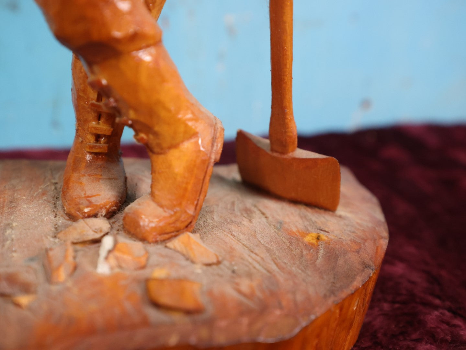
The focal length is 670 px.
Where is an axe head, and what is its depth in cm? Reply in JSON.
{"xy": [289, 172], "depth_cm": 18.0}
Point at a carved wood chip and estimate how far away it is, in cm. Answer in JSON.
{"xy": [176, 294], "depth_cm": 13.3}
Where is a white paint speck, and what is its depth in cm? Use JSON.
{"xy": [103, 254], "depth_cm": 14.1}
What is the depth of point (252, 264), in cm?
14.9
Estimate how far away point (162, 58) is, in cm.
14.4
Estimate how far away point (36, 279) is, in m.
0.135
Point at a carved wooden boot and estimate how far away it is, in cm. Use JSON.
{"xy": [92, 155], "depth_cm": 16.8}
